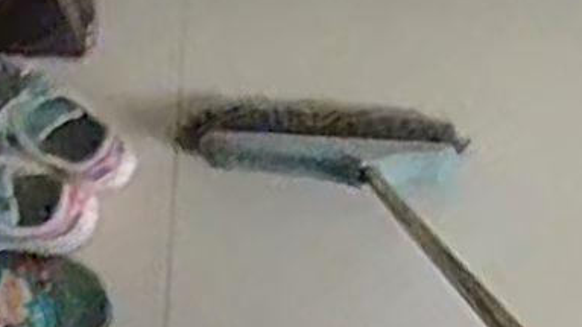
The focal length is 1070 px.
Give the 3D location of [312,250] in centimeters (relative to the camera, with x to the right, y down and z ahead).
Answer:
(2.3, 9.3, 116.6)

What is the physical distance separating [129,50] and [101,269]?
0.259m

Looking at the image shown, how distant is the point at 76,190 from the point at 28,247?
0.253 ft

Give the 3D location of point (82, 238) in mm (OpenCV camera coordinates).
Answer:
(-221, 79, 1133)

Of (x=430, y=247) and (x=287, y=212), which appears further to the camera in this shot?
(x=287, y=212)

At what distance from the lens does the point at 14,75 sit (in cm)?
119.0

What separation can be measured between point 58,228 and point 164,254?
0.118 metres

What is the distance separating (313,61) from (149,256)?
291 mm

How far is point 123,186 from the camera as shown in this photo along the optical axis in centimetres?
115.3

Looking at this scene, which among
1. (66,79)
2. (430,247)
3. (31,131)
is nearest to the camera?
(430,247)

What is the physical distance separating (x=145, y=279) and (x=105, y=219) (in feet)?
0.251

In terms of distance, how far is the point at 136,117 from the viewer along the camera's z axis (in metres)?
1.249

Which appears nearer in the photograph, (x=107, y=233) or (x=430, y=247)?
(x=430, y=247)

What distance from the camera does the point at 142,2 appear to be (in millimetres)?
1206

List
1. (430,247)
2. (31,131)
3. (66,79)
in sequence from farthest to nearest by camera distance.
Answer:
(66,79) → (31,131) → (430,247)

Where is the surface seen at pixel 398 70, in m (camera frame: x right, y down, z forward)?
(0.121, -0.104, 1.214)

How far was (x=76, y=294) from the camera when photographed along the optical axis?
1128 millimetres

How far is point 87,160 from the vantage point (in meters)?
1.133

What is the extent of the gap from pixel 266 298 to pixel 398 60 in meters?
0.304

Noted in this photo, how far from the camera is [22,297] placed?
1109 millimetres

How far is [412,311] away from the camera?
1.145m

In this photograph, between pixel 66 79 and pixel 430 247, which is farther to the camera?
pixel 66 79

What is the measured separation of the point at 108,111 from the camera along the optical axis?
1243 mm
